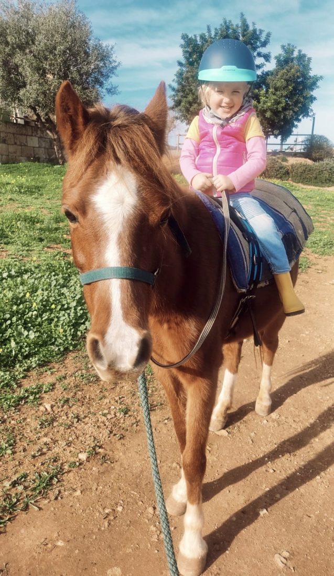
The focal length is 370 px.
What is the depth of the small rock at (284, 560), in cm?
218.8
